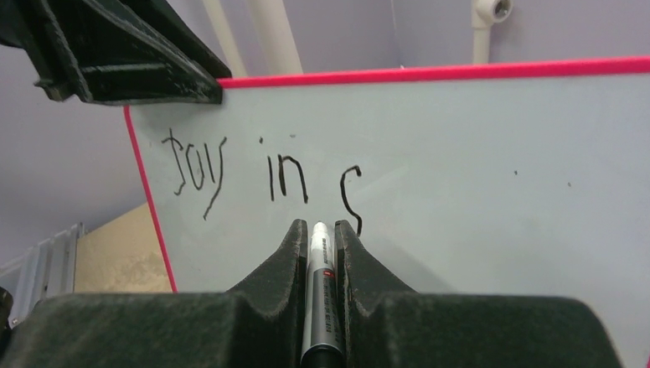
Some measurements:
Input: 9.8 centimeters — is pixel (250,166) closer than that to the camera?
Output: No.
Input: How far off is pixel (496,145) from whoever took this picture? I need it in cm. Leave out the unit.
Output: 16.4
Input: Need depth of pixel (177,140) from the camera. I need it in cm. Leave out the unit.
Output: 26.7
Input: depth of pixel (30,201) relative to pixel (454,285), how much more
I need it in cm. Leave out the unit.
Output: 42.1
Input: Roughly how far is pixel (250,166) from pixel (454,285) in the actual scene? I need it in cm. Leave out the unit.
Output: 14.4
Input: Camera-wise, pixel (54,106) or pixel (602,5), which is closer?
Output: pixel (602,5)
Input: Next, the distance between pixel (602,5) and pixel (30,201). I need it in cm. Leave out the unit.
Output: 88.9
